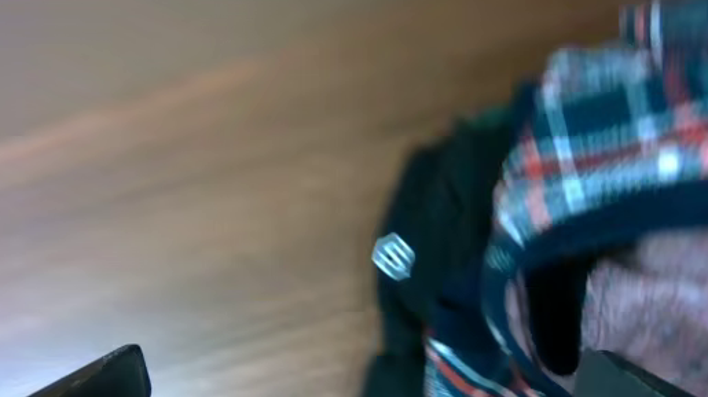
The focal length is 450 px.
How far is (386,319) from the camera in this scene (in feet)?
0.838

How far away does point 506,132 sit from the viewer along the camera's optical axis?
22.0 cm

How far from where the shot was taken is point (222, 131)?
0.357 metres

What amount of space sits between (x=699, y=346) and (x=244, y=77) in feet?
1.146

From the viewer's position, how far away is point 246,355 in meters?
0.274

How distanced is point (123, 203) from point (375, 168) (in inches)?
7.57

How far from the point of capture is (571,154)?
15.6 centimetres

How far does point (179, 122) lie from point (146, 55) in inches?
2.20

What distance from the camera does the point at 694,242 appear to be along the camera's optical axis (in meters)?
0.150

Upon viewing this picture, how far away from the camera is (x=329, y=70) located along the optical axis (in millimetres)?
369

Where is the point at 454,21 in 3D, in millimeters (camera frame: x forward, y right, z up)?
(373, 85, 149)

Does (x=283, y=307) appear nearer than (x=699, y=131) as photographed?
No

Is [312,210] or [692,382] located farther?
[312,210]

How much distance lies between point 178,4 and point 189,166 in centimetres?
11.7

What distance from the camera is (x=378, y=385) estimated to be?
9.71 inches

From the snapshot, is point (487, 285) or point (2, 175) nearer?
point (487, 285)

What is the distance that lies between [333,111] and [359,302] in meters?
0.151

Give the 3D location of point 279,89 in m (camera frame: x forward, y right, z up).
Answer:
(0.367, -0.060, 0.088)

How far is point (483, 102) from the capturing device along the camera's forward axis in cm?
33.2

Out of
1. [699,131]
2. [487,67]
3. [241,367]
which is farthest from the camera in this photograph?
[487,67]

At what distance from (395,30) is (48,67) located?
267 millimetres

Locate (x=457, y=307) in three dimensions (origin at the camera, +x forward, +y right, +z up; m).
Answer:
(0.204, 0.048, -0.050)

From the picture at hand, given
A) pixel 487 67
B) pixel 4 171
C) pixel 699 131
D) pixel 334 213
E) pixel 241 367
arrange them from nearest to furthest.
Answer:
1. pixel 699 131
2. pixel 241 367
3. pixel 334 213
4. pixel 487 67
5. pixel 4 171
